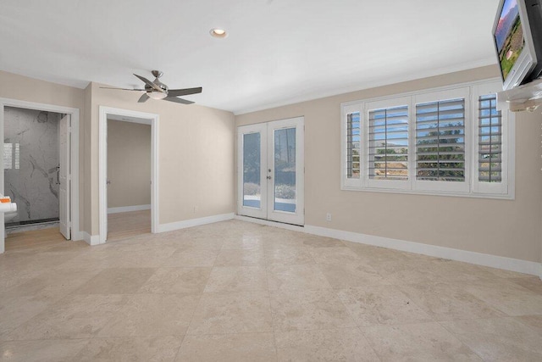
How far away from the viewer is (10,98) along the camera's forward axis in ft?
11.7

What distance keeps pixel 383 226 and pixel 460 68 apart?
2.35m

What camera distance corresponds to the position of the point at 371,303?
2234 millimetres

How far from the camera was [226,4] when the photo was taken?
2111 mm

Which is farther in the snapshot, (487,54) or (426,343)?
(487,54)

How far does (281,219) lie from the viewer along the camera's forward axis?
17.0 feet

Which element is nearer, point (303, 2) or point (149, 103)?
point (303, 2)

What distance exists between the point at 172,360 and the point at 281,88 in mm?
3868

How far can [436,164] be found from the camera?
3.43m

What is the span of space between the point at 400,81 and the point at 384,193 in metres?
1.66

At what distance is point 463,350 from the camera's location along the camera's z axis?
1.66m

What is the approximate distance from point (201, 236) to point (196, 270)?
4.97 ft

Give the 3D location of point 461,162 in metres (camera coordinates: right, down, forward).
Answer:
(2.45, -0.24, 3.24)

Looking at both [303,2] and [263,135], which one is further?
[263,135]

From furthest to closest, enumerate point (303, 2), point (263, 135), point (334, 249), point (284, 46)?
1. point (263, 135)
2. point (334, 249)
3. point (284, 46)
4. point (303, 2)

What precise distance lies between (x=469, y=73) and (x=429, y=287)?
269 cm

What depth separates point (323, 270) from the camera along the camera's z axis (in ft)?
9.77

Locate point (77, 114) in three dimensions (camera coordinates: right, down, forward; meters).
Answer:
(-3.19, -1.10, 4.18)

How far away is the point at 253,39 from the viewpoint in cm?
266

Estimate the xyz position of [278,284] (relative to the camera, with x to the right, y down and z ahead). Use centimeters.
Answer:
(7, 107, 261)

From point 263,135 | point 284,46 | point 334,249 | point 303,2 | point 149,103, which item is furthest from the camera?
point 263,135

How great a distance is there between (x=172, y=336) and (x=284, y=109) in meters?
4.26

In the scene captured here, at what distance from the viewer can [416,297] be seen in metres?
2.35
